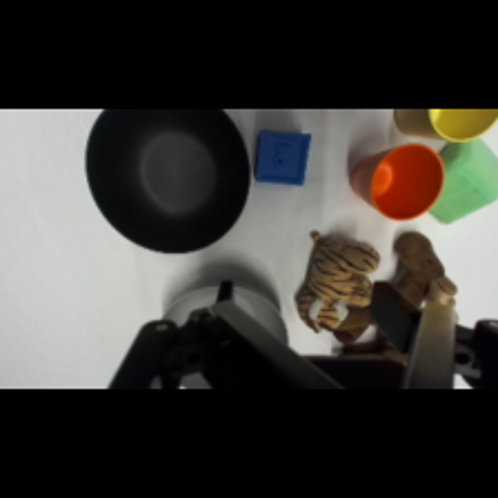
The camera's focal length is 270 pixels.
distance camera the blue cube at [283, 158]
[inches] Its depth is about 12.0 inches.
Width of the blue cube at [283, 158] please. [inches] Something like 2.2 inches.
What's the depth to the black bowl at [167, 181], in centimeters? 35.3 centimeters.
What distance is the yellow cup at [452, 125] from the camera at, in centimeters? I'd say 31.7 centimeters.
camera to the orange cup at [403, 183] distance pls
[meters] Close to 0.339 meters.
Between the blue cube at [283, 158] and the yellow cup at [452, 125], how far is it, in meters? Just about 0.206 meters.
